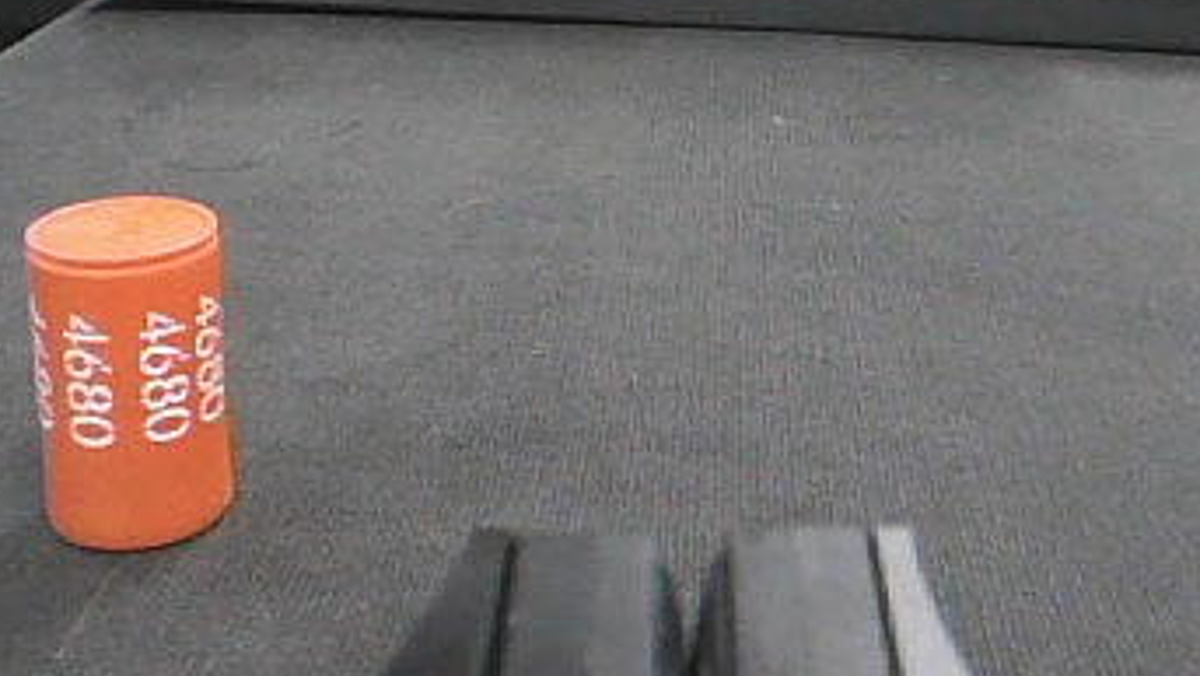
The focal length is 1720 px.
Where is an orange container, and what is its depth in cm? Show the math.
Pixel: (127, 271)
Opposite edges: (121, 197), (139, 546)
Size in the image = √((139 - 121)² + (546 - 197)²) = 349 px
True size ≈ 8.4 cm
Distance = focal length × true size / size in the image = 1720 × 8.4 / 349 = 41.4 cm
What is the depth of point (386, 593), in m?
0.401
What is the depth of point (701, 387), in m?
0.514
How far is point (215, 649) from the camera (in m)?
0.378
